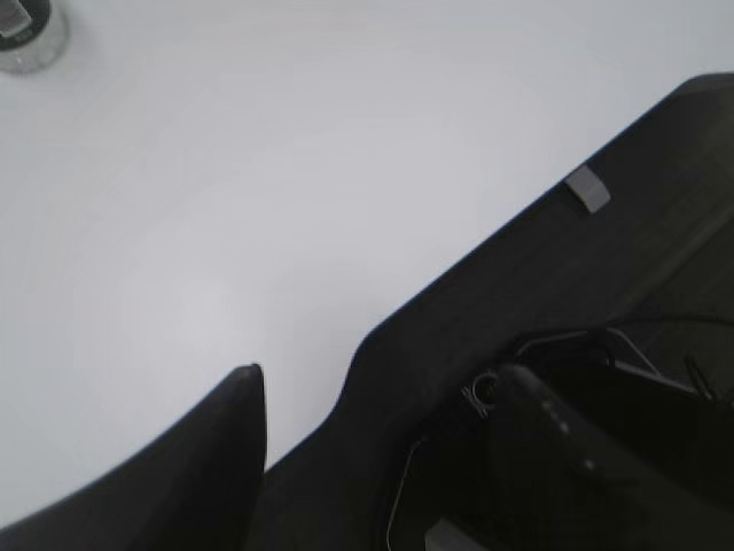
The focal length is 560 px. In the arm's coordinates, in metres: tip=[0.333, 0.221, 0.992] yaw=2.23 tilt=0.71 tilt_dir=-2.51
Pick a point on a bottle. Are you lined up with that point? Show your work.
Bottle: at (23, 28)
Going straight down, the gripper lands at: (354, 451)
Offset right in the image: about -0.208 m
Offset up in the image: about 0.231 m
Image right, in the arm's axes = (cos(yaw), sin(yaw)) = (cos(2.23), sin(2.23)) = (-0.612, 0.790)
Image up, in the arm's axes = (-sin(yaw), cos(yaw)) = (-0.790, -0.612)
Move = offset right * image right + offset up * image up = -0.208 * (-0.612, 0.790) + 0.231 * (-0.790, -0.612) = (-0.055, -0.306) m
New position = tip + move = (0.333, 0.221) + (-0.055, -0.306) = (0.278, -0.085) m
Length of the move = sqrt((-0.055)^2 + (-0.306)^2) = 0.311 m
Lined up (within 0.02 m)? 0.311 >= 0.02, so no
